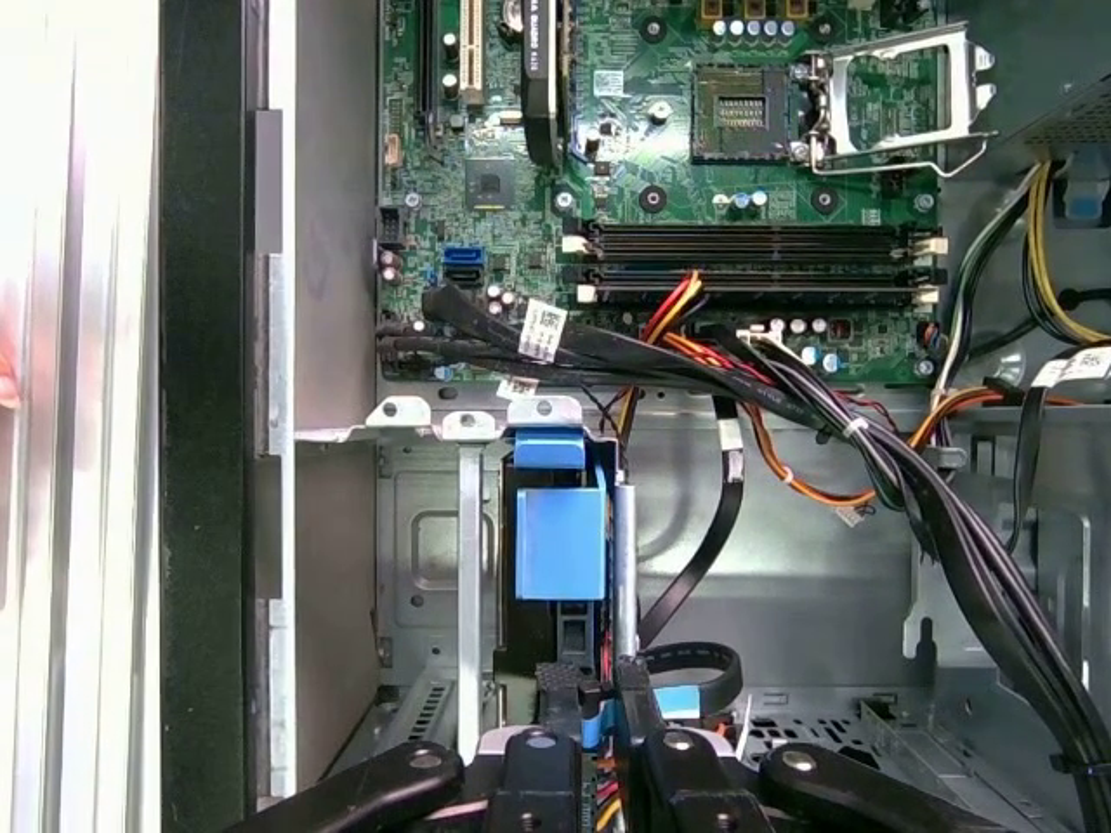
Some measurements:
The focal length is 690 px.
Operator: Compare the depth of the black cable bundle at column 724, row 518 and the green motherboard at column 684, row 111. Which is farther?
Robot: green motherboard
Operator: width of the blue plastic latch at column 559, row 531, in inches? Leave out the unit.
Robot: 0.8
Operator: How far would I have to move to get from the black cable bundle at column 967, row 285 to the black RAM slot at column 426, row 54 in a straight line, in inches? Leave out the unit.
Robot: 10.0
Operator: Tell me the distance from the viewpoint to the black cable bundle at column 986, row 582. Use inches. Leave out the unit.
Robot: 7.8
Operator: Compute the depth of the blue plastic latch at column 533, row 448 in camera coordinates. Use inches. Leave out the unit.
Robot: 6.2
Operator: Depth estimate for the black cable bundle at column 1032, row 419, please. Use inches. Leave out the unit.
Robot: 8.9
